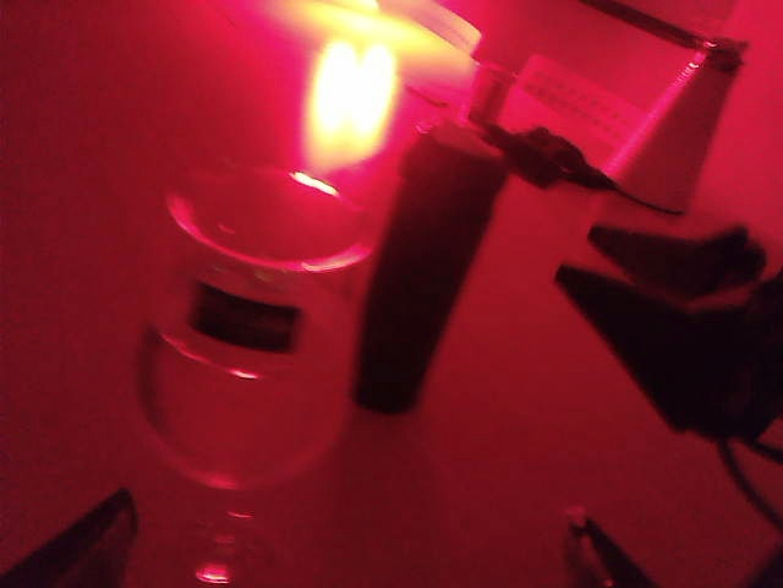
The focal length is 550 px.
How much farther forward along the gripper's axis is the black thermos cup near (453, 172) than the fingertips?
approximately 9.5 inches
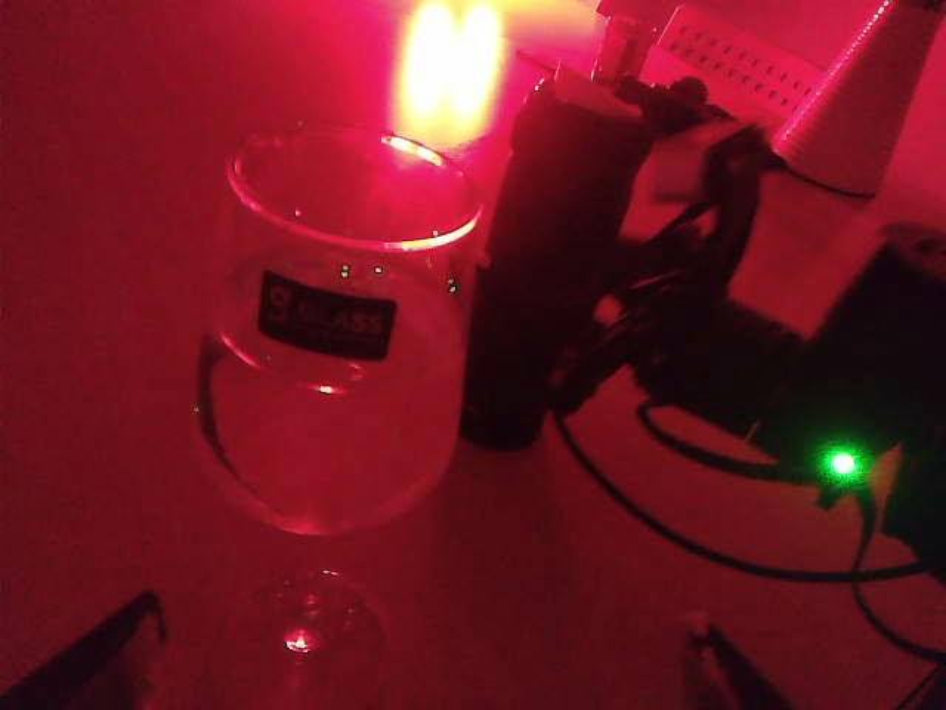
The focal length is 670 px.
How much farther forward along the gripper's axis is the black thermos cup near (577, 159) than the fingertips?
approximately 9.7 inches
